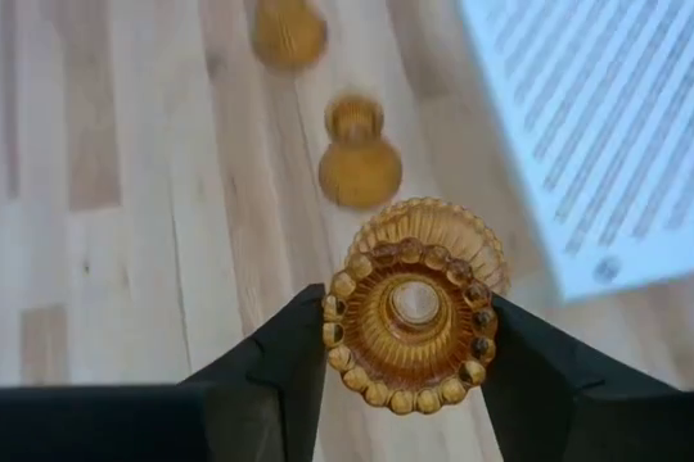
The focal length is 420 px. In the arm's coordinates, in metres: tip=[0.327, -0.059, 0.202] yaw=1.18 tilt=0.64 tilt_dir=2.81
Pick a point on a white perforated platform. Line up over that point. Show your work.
White perforated platform: at (630, 81)
Where the gripper would land: (400, 303)
Gap right in the picture ≈ 0.122 m
Gap up in the picture ≈ 0.119 m
Picture right, in the arm's axes = (cos(yaw), sin(yaw)) = (cos(1.18), sin(1.18)) = (0.381, 0.925)
Picture up, in the arm's axes = (-sin(yaw), cos(yaw)) = (-0.925, 0.381)
Move = gap right × picture right + gap up × picture up = 0.122 × (0.381, 0.925) + 0.119 × (-0.925, 0.381) = (-0.064, 0.158) m
Target = tip + move = (0.327, -0.059) + (-0.064, 0.158) = (0.263, 0.099) m
Length of the move = √((-0.064)² + 0.158²) = 0.170 m
Lined up already (within 0.02 m)? 0.170 ≥ 0.02, so no
